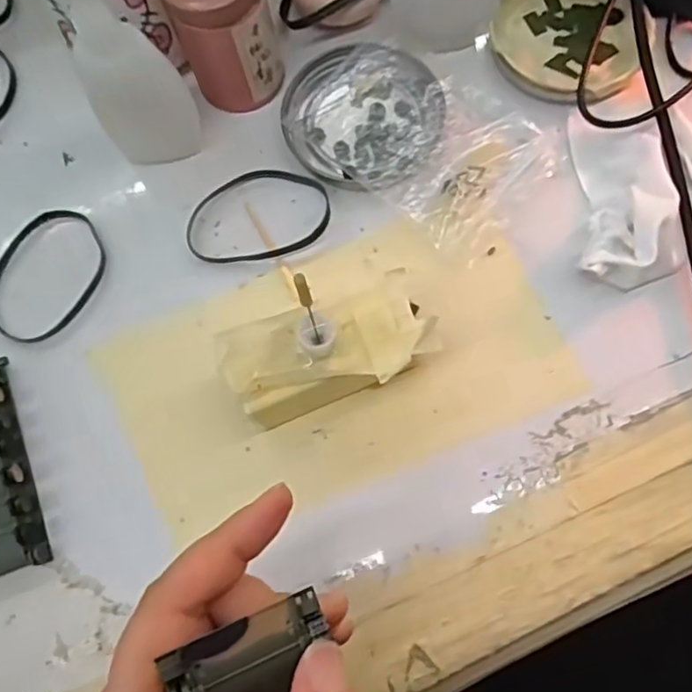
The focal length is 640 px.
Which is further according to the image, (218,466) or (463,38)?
(463,38)

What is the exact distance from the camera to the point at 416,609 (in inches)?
10.09

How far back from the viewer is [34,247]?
1.076 ft

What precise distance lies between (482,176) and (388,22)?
9.3cm

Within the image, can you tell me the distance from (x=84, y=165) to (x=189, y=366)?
0.410 feet

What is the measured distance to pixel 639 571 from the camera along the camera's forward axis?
0.252 m

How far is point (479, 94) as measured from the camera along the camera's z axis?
0.321 meters

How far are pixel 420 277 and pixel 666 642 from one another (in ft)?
0.957

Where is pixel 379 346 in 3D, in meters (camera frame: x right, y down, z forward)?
(0.014, 0.000, 0.260)

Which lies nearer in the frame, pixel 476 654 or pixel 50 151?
pixel 476 654

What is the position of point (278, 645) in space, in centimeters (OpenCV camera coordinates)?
(-1.8, 8.1, 17.0)

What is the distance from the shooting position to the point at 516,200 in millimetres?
304

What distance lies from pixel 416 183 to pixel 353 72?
0.244 feet

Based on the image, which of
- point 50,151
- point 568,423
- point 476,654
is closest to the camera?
point 476,654

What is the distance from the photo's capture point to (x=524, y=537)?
26.0 cm

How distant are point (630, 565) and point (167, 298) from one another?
9.39 inches

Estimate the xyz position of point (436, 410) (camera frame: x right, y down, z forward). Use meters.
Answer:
(0.041, 0.029, 0.283)

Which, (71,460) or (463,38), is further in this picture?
(463,38)

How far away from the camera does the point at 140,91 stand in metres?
0.294

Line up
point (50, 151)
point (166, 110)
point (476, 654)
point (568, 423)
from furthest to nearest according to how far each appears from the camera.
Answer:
point (50, 151)
point (166, 110)
point (568, 423)
point (476, 654)

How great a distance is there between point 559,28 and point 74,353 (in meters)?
0.295

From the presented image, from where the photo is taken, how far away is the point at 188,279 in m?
0.314

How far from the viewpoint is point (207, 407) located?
0.958 feet
